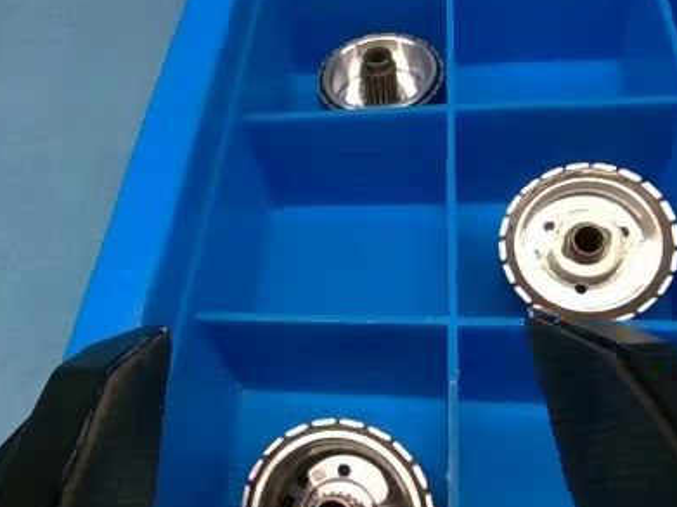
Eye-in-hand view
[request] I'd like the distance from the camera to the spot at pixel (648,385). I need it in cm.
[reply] 7.5 centimetres
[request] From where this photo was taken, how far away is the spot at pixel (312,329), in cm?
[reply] 15.1 centimetres
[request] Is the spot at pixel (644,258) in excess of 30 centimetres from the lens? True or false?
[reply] false
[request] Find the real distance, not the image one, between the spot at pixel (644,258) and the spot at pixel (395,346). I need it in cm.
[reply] 6.3 centimetres
